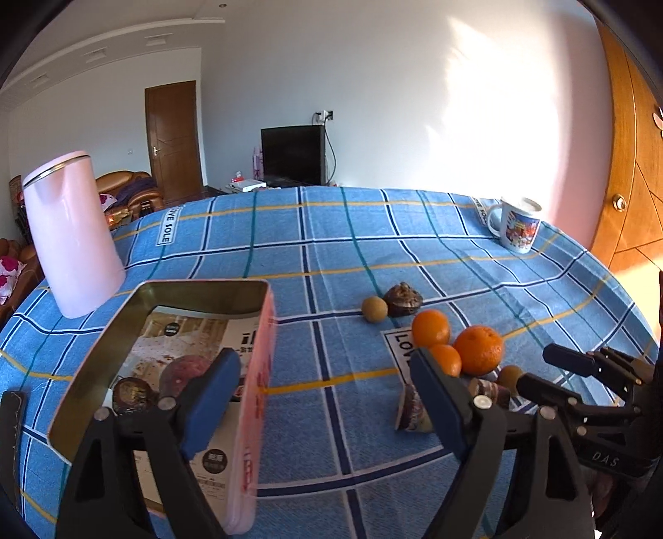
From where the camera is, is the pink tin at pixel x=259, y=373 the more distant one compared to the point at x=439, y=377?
Yes.
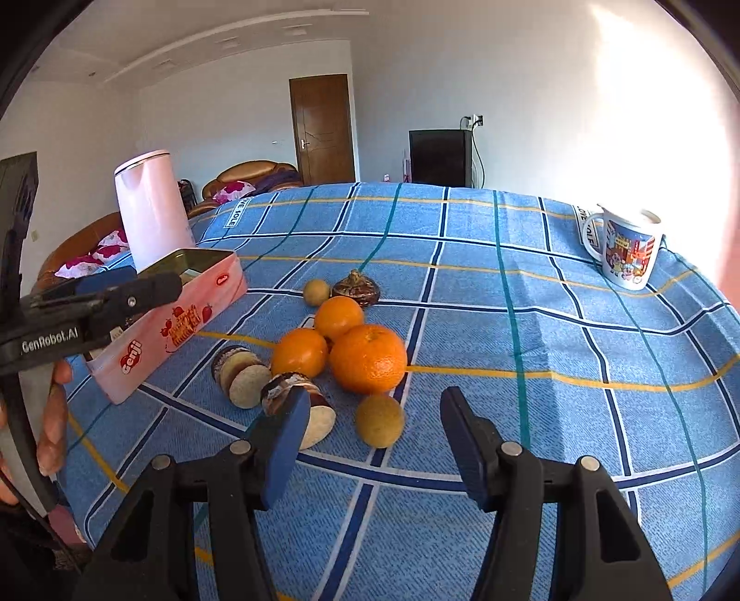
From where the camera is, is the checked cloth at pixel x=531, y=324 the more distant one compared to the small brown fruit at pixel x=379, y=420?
Yes.
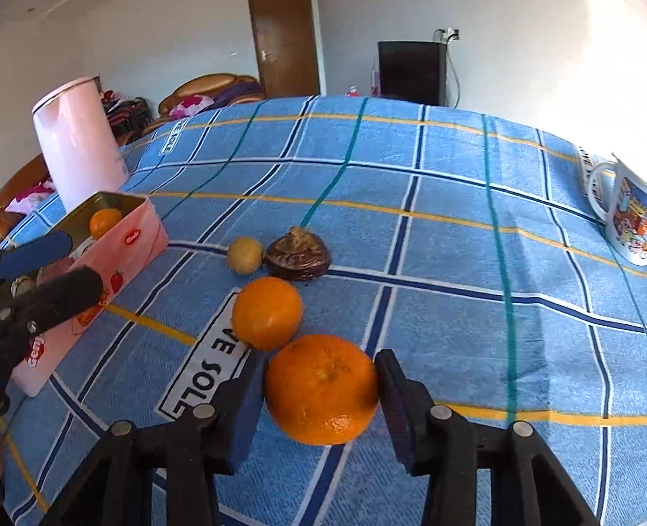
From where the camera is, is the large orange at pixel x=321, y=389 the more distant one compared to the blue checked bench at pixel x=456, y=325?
No.
